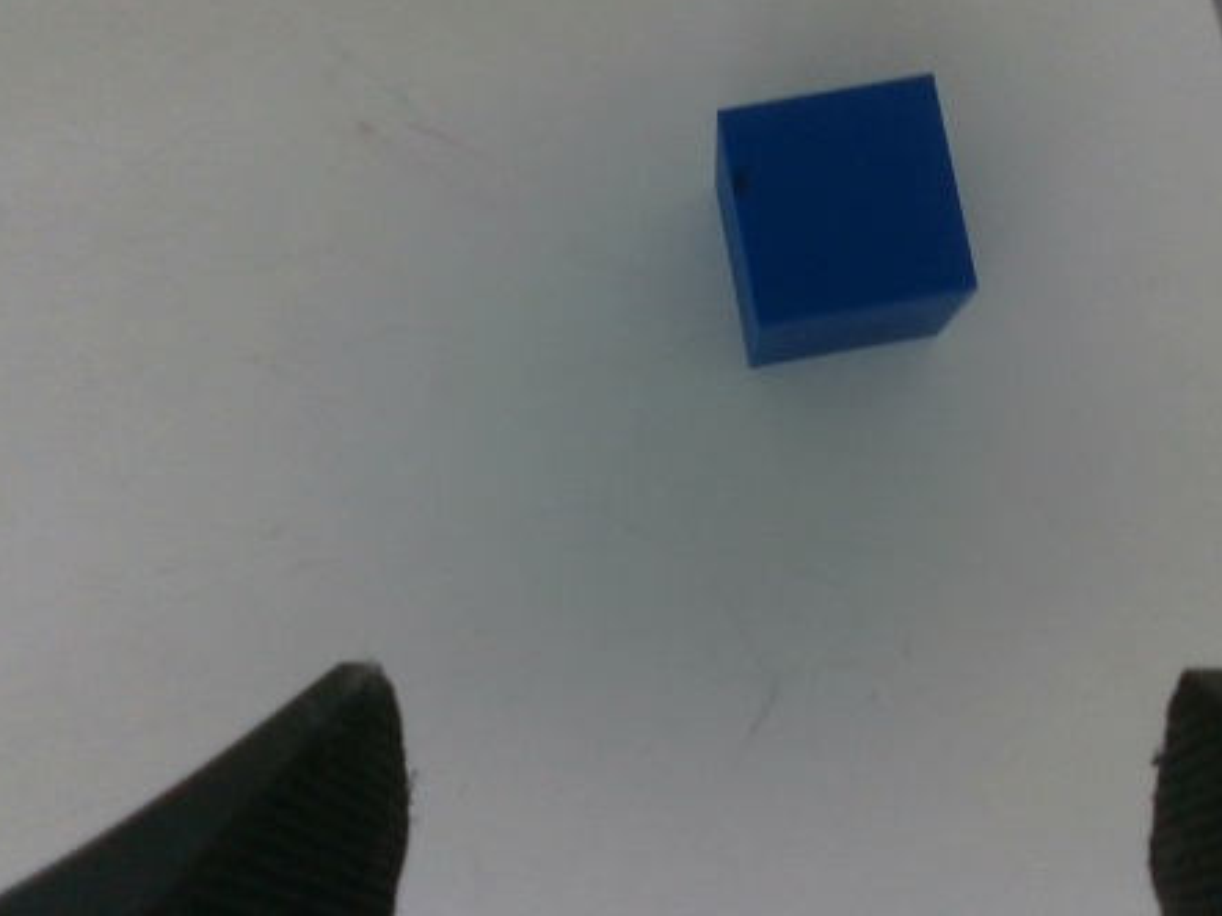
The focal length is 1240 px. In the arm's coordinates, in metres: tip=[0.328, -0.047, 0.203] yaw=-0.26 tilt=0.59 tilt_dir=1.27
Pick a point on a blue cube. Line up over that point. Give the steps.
Blue cube: pixel (837, 180)
Spot straight below the gripper: (722, 743)
Error right in the image ~ 0.023 m
Error up in the image ~ 0.118 m
Image right, in the arm's axes = (cos(yaw), sin(yaw)) = (cos(-0.26), sin(-0.26)) = (0.966, -0.257)
Image up, in the arm's axes = (-sin(yaw), cos(yaw)) = (0.257, 0.966)
Move = error right * image right + error up * image up = 0.023 * (0.966, -0.257) + 0.118 * (0.257, 0.966) = (0.053, 0.108) m
Target = tip + move = (0.328, -0.047) + (0.053, 0.108) = (0.381, 0.061) m
Length of the move = sqrt(0.053**2 + 0.108**2) = 0.120 m
Lined up before the move (within 0.02 m)? 0.120 >= 0.02, so no
